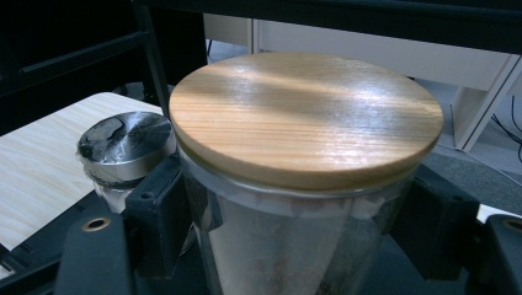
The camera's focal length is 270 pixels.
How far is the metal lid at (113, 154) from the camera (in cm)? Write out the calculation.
Real size ≈ 5.5 cm
Edges: (88, 176), (160, 116)
Size in the image = √((160 − 88)² + (176 − 116)²) = 94 px
Distance = focal length × real size / size in the image = 270 × 5.5 / 94 = 15.8 cm
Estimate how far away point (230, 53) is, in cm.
235.1
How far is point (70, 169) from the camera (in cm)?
30.7
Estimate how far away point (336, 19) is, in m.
0.180
